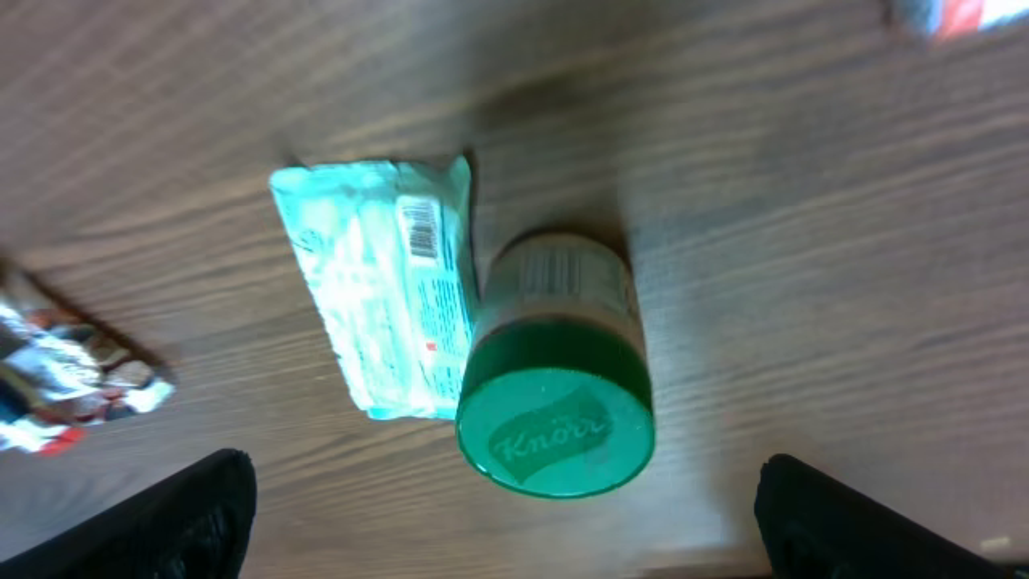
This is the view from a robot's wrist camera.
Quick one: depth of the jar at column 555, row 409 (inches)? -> About 6.4 in from the camera.
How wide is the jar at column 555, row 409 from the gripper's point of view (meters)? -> 0.058 m
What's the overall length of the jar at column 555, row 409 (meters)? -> About 0.100 m, I think.
